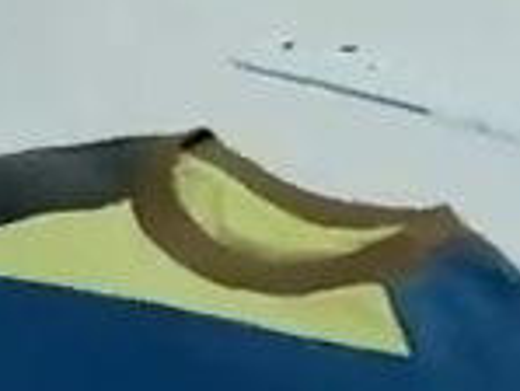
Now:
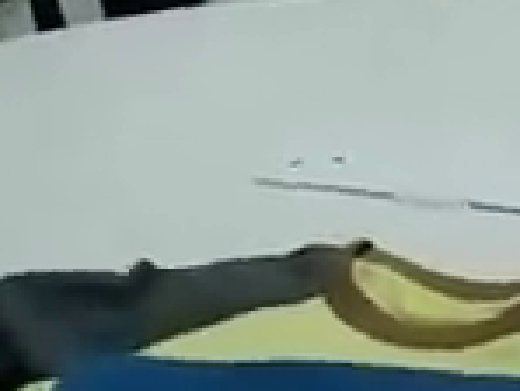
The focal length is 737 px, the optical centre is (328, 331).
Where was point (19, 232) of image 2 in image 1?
out of view
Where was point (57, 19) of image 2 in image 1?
out of view
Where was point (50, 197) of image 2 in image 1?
out of view
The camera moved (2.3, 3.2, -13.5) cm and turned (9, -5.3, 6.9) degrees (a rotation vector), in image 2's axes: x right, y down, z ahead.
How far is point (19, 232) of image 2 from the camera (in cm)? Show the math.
Match in image 1: out of view, so can't triangulate
Estimated depth ≈ 57.8 cm
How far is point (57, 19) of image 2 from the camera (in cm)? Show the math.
Match in image 1: out of view, so can't triangulate
Estimated depth ≈ 312.1 cm
